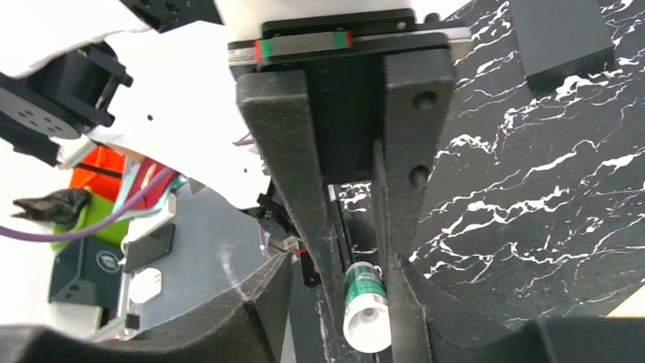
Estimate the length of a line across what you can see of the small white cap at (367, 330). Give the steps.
Real size ~ 2.2 cm
Opposite edges: (367, 294), (367, 352)
Apparent size = 352 - 294 = 58 px
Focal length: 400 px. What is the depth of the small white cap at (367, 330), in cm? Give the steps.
Distance from the camera = focal length * real size / apparent size = 400 * 2.2 / 58 = 15.2 cm
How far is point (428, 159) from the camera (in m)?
0.144
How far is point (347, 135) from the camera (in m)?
0.162
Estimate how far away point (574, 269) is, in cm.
41.1
